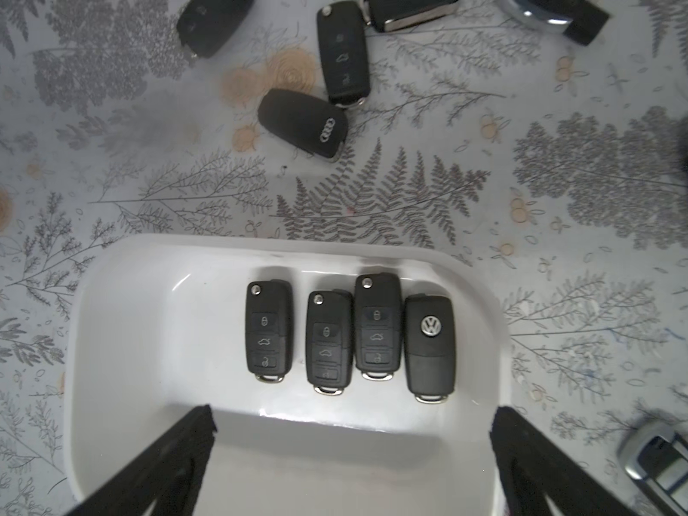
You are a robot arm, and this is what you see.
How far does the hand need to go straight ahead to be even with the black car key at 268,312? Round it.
10 cm
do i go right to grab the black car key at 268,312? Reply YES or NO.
NO
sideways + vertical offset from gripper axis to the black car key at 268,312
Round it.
6 cm to the left and 4 cm down
